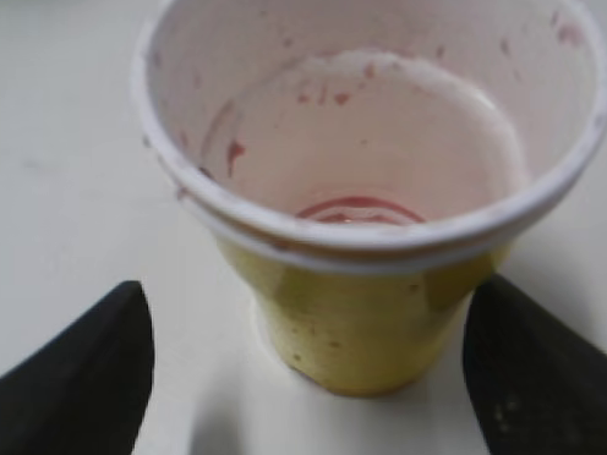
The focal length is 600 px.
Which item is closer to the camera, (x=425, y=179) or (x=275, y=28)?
(x=275, y=28)

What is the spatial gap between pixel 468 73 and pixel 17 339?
0.418 feet

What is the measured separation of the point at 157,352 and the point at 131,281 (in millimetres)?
40

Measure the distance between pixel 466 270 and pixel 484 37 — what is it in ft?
0.147

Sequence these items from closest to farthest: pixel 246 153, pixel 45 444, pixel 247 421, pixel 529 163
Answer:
1. pixel 45 444
2. pixel 529 163
3. pixel 246 153
4. pixel 247 421

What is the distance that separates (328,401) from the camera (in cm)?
14.4

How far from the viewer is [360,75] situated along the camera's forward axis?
0.121 metres

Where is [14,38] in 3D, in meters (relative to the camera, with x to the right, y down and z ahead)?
(-0.110, -0.072, 0.230)

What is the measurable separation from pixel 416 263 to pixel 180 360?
0.301 feet

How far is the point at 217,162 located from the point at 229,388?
0.062 m

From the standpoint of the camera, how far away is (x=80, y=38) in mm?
228

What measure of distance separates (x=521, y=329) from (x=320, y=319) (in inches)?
1.28

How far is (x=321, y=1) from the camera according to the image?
111 millimetres

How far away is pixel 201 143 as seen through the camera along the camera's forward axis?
10.6 centimetres

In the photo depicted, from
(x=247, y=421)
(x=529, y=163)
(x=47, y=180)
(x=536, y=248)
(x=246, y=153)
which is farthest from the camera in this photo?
(x=47, y=180)

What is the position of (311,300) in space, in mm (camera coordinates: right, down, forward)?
(1, 11, 93)

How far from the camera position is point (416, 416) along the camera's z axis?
0.461ft

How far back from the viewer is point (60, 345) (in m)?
0.093

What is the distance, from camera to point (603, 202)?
17.2 centimetres

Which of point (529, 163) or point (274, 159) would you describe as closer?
point (529, 163)

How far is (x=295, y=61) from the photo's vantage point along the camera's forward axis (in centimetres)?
11.8

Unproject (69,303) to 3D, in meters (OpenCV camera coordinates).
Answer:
(-0.062, 0.020, 0.163)

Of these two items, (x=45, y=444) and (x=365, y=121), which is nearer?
(x=45, y=444)
